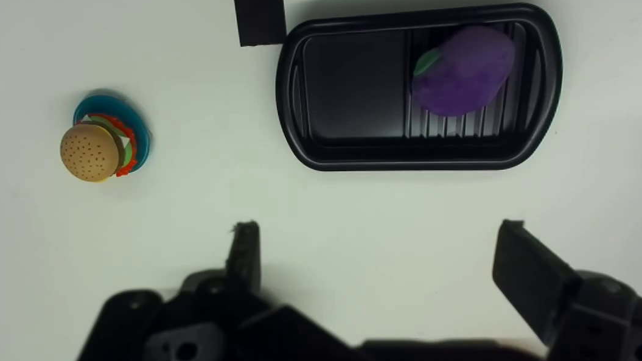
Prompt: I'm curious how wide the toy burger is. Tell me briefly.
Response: Close to 8.7 centimetres.

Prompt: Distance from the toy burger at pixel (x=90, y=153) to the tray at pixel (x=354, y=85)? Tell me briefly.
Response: Roughly 29.7 centimetres.

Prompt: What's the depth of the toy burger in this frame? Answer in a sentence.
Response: It's 49.4 centimetres away.

